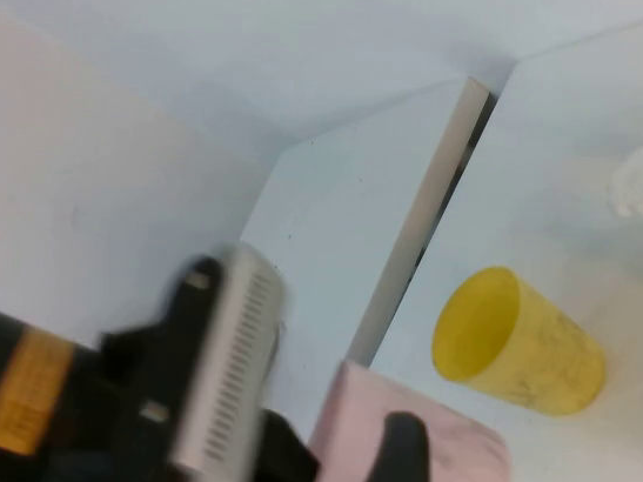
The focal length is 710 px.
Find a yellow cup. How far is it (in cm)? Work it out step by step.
Location: (551, 355)
Endpoints: (442, 311), (603, 370)
Span in the image = sqrt((603 - 442)^2 + (370 - 311)^2) = 171 px
Physical span ≈ 10.6 cm
Depth = focal length * physical span / span in the image = 710 * 10.6 / 171 = 44.0 cm
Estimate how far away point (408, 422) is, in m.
0.109
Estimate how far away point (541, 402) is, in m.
0.442
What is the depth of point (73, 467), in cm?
23.9
